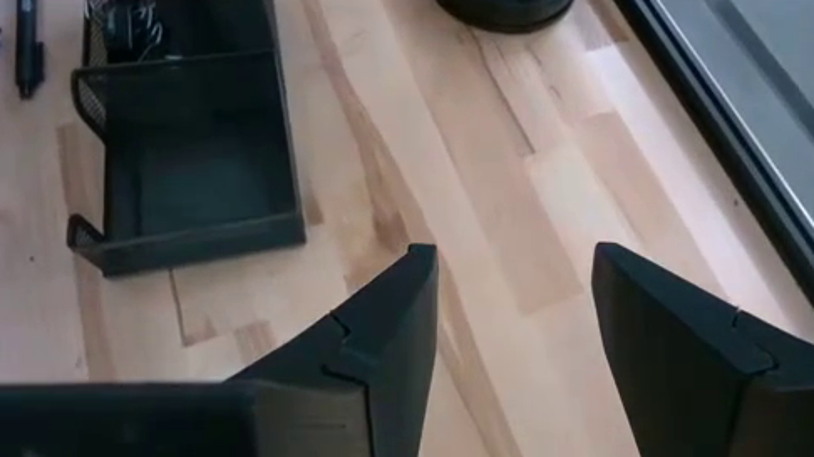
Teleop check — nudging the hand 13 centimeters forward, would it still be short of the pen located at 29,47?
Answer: yes
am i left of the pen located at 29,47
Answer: no
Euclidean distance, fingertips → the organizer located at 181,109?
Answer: 0.294 meters
